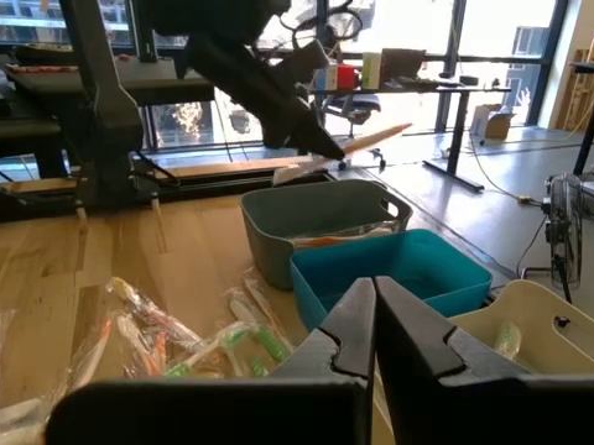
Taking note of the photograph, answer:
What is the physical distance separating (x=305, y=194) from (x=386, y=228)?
14.0 centimetres

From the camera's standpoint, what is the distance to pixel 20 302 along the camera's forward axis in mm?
465

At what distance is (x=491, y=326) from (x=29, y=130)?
3.089 feet

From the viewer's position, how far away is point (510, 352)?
329 millimetres

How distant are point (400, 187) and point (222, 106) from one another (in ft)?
5.405

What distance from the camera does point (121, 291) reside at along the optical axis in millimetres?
481

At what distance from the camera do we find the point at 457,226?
2455mm

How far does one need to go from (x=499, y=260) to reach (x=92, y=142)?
2046mm

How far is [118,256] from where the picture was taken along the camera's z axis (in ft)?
1.817

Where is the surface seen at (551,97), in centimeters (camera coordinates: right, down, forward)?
(303.9, -150.6, 446.9)

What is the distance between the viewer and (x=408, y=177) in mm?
3242

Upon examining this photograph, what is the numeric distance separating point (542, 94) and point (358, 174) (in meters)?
2.986

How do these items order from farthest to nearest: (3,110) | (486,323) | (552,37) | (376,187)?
(552,37)
(3,110)
(376,187)
(486,323)

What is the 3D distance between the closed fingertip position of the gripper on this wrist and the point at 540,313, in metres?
0.315

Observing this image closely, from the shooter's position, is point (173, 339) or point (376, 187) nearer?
point (173, 339)

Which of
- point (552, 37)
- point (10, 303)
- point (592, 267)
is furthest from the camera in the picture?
point (552, 37)

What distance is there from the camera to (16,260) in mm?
544

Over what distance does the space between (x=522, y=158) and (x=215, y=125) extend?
2888mm

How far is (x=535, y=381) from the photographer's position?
33 millimetres

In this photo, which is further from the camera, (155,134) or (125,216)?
(155,134)

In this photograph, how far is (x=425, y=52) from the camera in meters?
2.549

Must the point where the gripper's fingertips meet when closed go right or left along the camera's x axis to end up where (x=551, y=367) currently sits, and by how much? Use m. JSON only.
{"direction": "right", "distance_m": 0.207}

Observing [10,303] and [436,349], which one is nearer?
[436,349]

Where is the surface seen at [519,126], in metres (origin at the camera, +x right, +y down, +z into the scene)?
(2.821, -1.221, 4.804)

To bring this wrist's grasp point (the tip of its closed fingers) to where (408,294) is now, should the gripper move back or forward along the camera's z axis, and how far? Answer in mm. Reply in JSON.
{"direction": "back", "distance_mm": 18}

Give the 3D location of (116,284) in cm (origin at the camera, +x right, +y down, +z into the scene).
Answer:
(-20.7, 7.3, 49.1)

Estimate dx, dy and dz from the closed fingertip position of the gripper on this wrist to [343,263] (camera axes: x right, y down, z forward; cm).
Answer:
(3.2, 2.9, 35.1)
